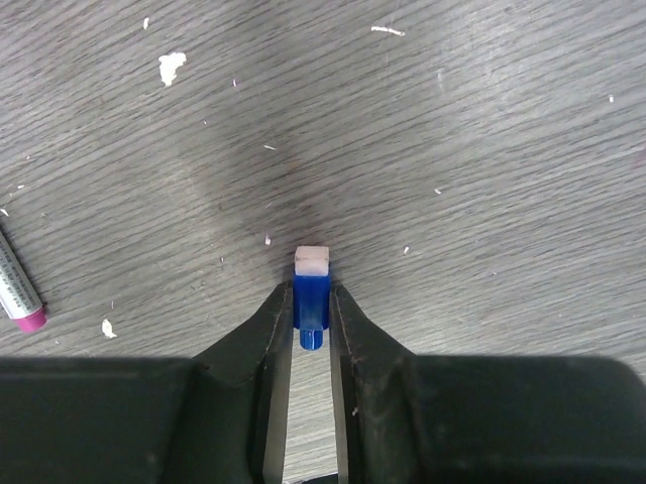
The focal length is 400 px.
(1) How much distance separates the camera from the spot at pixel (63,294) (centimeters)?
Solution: 15.5cm
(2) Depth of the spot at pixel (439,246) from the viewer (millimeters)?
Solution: 140mm
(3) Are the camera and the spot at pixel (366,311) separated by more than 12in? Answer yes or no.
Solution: no
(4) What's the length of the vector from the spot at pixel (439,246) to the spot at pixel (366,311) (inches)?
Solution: 1.5in
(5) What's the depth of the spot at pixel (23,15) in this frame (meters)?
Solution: 0.114m
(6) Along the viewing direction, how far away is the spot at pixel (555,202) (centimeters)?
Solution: 13.2cm
